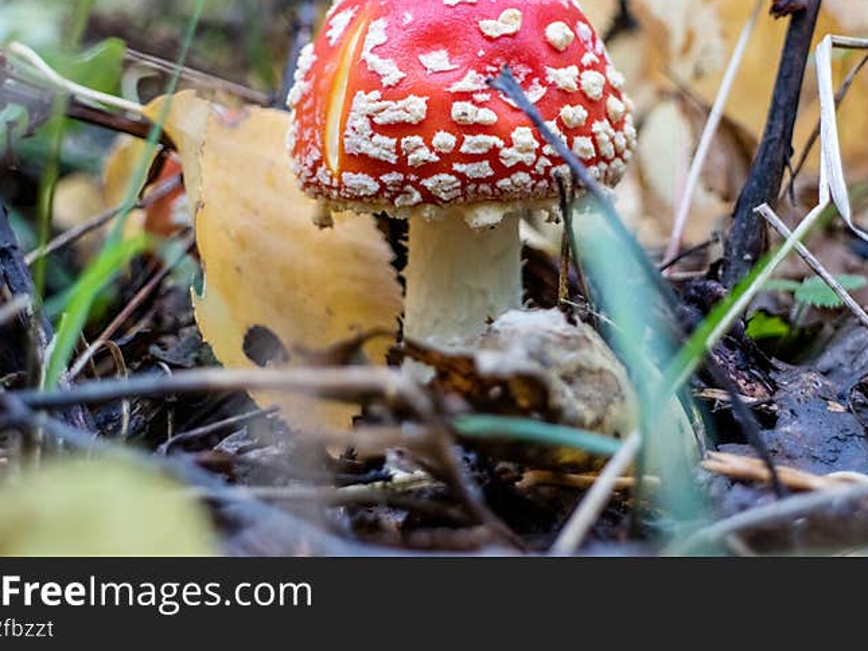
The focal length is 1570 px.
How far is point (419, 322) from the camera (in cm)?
36.1
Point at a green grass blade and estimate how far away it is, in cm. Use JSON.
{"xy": [115, 240], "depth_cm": 28.3}
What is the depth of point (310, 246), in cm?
35.6
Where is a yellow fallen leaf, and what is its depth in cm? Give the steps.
Location: (276, 253)
Endpoints: (187, 92), (354, 412)
Size in pixels = √((354 - 187)² + (412 - 92)²) = 361 px
True size ≈ 8.0 cm
Depth = focal length · true size / size in pixels = 1570 · 8.0 / 361 = 34.8 cm
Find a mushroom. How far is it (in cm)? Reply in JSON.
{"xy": [450, 119], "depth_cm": 32.0}
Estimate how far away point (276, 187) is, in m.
0.359
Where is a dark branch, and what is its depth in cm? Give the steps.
Location: (639, 260)
Endpoints: (506, 66), (781, 494)
Size in pixels = √((781 - 506)² + (494 - 66)²) = 509 px
True size ≈ 8.6 cm
Depth = focal length · true size / size in pixels = 1570 · 8.6 / 509 = 26.5 cm
